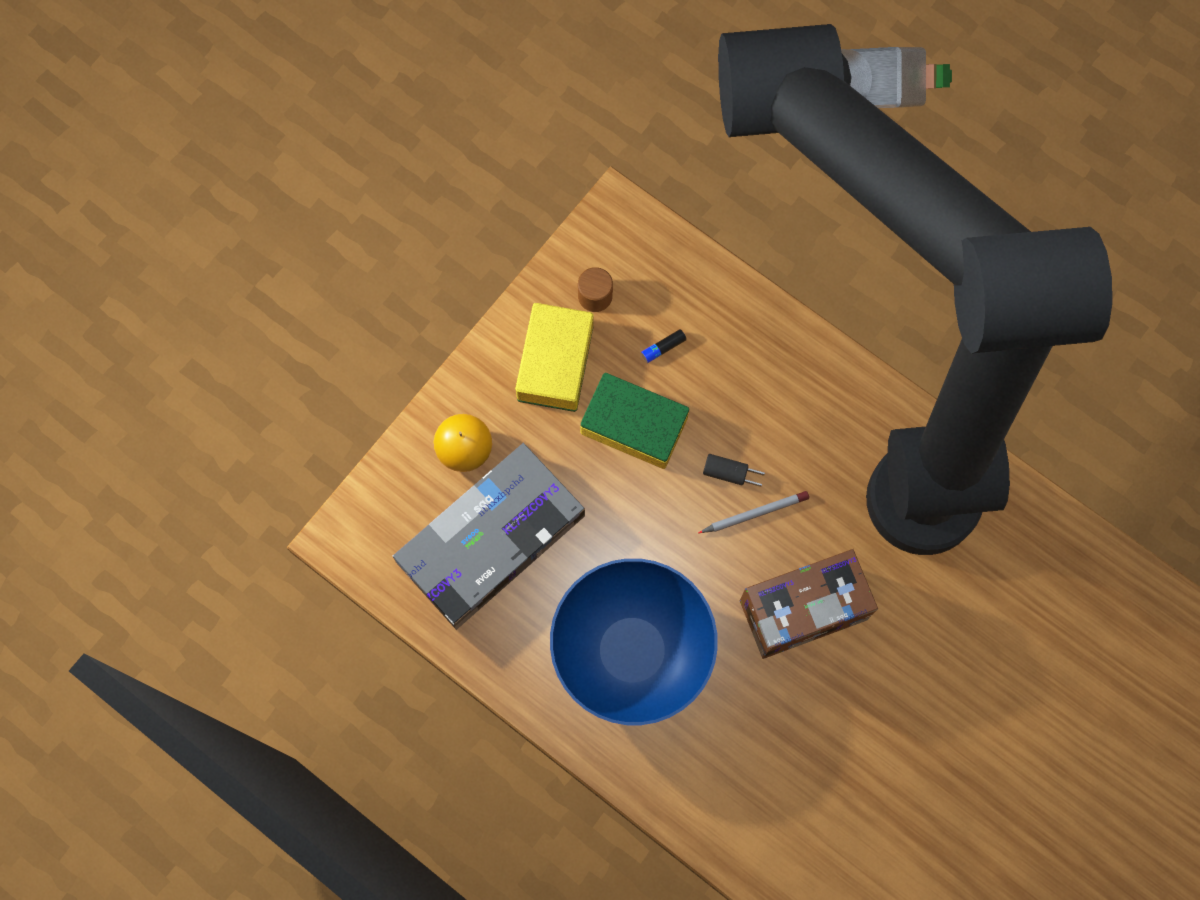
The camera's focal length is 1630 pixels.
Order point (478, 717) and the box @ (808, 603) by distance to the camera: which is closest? It's the box @ (808, 603).
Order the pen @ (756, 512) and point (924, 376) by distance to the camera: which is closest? It's the pen @ (756, 512).
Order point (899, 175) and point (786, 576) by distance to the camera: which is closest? It's point (899, 175).
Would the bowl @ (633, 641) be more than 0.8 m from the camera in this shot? Yes
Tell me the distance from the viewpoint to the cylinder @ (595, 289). About 1.75 m from the camera.
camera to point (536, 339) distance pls Roughly 1.73 m from the viewpoint.
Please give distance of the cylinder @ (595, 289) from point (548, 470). Roughly 0.21 m in a straight line.
